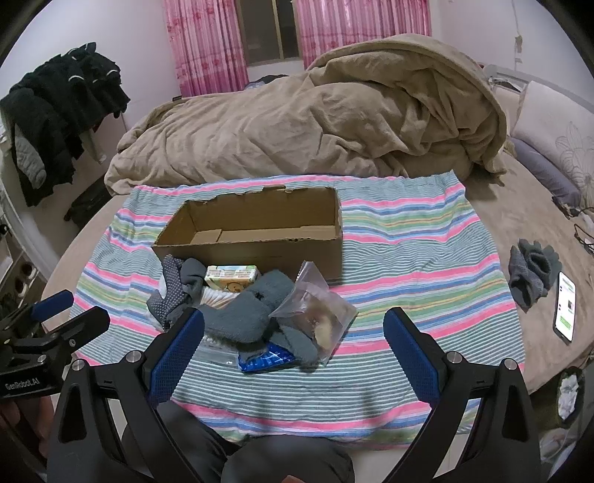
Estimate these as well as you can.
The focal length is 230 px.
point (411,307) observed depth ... 24.7 cm
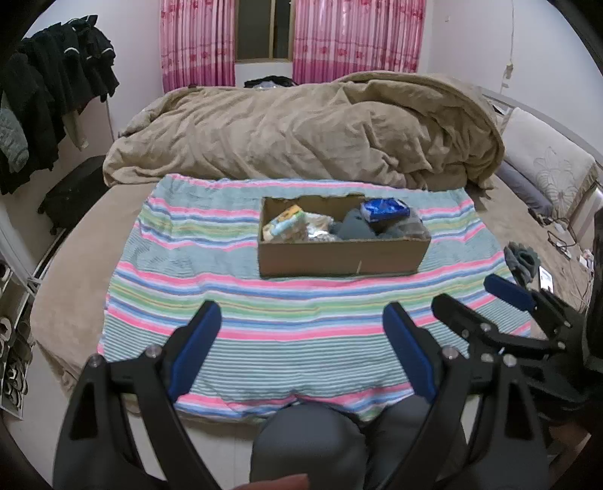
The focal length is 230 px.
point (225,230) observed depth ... 42.0 cm
